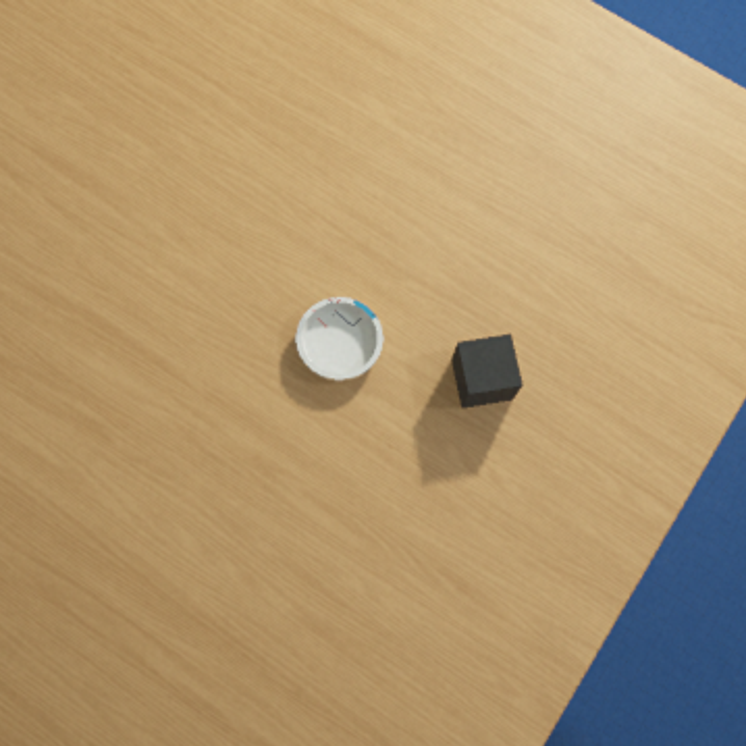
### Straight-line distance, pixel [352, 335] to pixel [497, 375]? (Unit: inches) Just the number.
5.7

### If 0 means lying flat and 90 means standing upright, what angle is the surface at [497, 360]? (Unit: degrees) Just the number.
0

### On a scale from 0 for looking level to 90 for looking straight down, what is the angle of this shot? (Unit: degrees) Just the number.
73

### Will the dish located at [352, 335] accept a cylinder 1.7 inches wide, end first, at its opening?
yes

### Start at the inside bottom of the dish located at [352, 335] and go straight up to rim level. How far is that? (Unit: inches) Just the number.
0.6

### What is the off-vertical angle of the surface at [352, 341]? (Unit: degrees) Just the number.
90

